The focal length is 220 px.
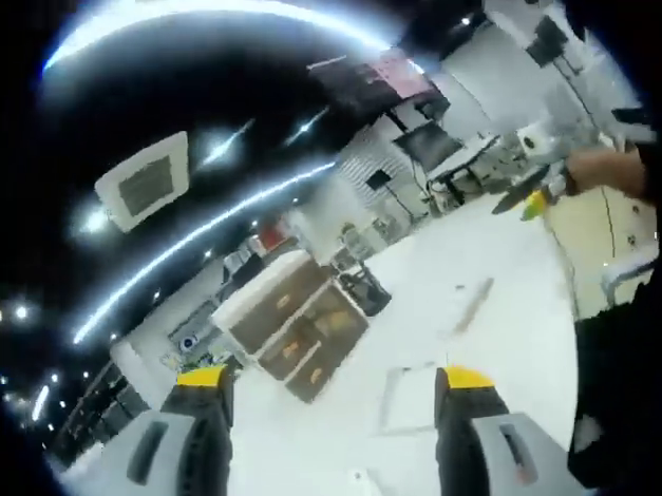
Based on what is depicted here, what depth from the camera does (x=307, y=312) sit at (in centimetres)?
41.7

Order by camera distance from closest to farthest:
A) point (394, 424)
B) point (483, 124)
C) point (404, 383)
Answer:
1. point (394, 424)
2. point (404, 383)
3. point (483, 124)

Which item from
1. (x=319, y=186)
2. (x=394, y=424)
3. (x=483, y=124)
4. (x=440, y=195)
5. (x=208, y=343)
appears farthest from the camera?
(x=319, y=186)

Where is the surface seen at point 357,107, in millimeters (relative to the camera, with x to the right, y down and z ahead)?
(101, -557, 744)

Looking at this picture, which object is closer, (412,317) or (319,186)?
(412,317)

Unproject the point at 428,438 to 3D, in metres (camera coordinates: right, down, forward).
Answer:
(0.098, 0.189, 0.145)

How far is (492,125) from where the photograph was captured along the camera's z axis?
2787 millimetres

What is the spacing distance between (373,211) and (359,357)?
5189 millimetres

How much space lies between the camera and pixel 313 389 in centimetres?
35.4

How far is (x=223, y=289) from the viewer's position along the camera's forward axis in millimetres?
4834

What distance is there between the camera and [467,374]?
0.085m

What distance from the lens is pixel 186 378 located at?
0.249 feet

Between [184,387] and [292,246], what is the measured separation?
18.962 feet

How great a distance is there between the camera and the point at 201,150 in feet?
7.001

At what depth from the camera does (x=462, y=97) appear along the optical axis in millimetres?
2853

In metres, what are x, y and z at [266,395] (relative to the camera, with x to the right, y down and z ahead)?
(-0.189, 0.421, 0.520)

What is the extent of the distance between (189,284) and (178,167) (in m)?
3.757

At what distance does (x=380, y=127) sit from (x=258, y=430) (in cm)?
534.7

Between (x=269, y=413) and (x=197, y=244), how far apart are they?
4.478m

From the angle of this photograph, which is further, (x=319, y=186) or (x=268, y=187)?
(x=319, y=186)

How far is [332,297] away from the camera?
0.460 meters

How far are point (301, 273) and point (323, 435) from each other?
30.4 cm

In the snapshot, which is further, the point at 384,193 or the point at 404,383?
the point at 384,193
